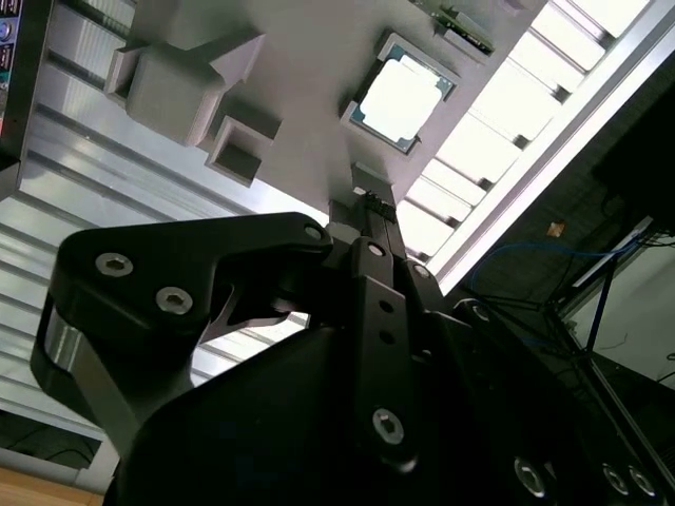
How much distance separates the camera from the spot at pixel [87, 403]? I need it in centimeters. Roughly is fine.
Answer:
approx. 8cm
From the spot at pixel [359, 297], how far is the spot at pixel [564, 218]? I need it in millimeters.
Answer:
approx. 1367mm
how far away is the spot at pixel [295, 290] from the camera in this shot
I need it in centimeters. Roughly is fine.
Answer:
approx. 12cm
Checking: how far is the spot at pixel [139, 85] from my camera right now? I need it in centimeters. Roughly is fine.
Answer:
approx. 15cm
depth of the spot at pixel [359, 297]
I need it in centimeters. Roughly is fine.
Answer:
approx. 10cm
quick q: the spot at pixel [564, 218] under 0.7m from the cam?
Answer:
no
